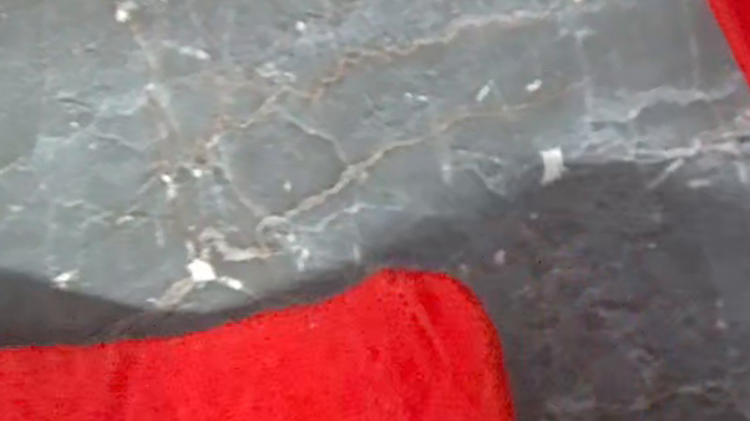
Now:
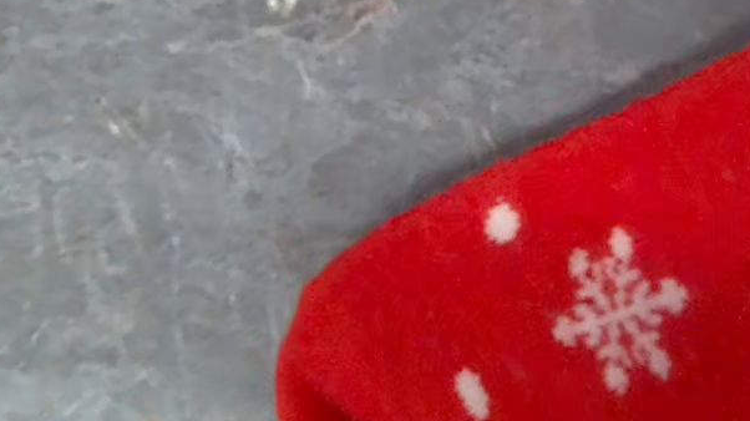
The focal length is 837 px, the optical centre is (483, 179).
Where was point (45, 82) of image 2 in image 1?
out of view
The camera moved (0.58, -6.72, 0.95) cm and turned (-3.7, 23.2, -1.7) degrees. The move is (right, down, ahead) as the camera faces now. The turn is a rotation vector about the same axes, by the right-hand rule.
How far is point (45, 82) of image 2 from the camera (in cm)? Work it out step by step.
In image 1: out of view, so can't triangulate
Depth: about 10.7 cm
